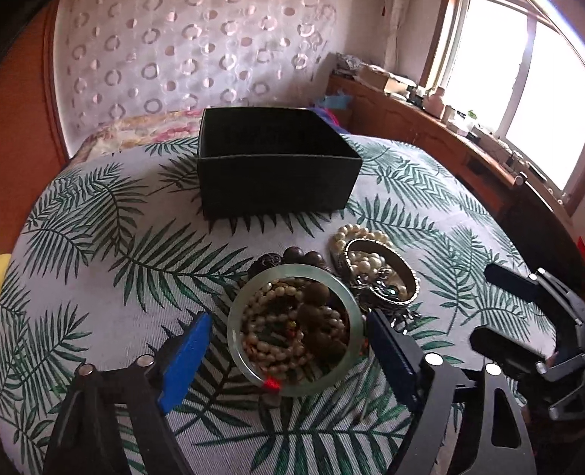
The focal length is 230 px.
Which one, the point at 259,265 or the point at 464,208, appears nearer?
the point at 259,265

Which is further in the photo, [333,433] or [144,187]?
[144,187]

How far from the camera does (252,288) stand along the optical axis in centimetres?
11.9

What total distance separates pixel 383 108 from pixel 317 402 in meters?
1.795

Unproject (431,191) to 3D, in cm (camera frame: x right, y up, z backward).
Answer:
(20.4, 7.1, -29.2)

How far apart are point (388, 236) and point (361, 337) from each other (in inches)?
4.69

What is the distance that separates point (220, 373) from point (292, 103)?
224.5 cm

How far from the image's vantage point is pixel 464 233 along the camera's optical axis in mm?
240

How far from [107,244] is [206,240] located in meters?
0.090

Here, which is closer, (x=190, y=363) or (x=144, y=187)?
(x=190, y=363)

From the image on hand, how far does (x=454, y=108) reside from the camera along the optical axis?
111.2cm

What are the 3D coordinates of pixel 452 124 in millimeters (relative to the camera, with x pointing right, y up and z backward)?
(975, 711, -1043)

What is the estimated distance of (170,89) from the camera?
140.8cm

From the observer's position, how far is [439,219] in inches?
9.63

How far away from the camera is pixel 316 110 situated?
1343 millimetres

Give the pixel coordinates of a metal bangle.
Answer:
(399, 263)

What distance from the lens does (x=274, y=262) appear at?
0.139 metres

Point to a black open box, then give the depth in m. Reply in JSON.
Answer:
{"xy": [275, 184], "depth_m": 0.169}

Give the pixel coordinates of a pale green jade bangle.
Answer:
[350,308]

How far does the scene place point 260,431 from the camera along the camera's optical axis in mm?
87
